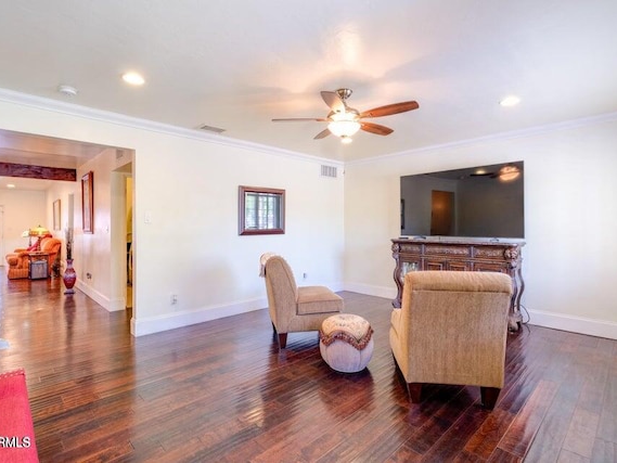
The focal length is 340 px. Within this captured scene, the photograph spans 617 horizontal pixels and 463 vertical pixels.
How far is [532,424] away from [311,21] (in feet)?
9.36

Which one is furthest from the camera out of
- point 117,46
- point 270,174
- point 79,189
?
point 79,189

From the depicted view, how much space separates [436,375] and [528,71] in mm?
2420

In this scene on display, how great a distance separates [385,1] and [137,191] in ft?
10.6

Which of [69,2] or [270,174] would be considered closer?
[69,2]

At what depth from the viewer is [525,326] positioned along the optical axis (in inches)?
167

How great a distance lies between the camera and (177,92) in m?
3.00

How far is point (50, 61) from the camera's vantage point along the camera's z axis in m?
2.41

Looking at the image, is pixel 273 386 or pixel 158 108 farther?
pixel 158 108

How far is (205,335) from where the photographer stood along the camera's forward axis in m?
3.83

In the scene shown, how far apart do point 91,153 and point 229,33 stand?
4.21 meters

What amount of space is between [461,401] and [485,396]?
17 cm

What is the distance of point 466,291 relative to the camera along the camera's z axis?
86.5 inches

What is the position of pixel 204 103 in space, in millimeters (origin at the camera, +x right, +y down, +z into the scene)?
(-1022, -1252, 3268)

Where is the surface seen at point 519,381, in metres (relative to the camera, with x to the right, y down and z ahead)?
(1.71, 1.21, 2.77)

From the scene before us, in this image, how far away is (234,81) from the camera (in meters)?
2.79

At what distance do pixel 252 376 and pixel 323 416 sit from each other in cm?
80

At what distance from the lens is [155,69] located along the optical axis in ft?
8.43

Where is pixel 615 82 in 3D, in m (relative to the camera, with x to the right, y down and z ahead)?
(2.60, -1.26, 2.92)

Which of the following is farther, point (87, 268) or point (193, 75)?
point (87, 268)

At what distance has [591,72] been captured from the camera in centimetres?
270

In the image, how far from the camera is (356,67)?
2561 mm

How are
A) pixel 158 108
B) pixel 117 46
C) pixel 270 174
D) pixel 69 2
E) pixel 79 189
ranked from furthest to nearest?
pixel 79 189 → pixel 270 174 → pixel 158 108 → pixel 117 46 → pixel 69 2
